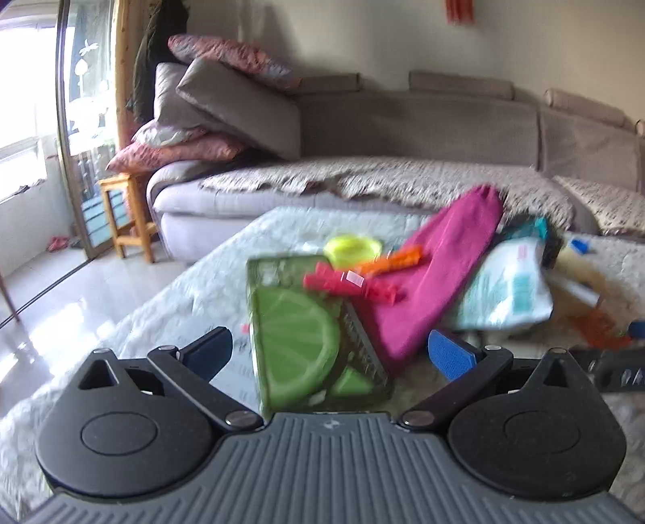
the surface at x=197, y=405 distance from lens - 0.064 m
the surface at x=197, y=405–the surface at x=215, y=175 distance - 1.055 m
closer: the surface at x=115, y=405 or the surface at x=548, y=130 - The surface at x=115, y=405
est. distance the surface at x=115, y=405 to the surface at x=262, y=124 - 1.206 m
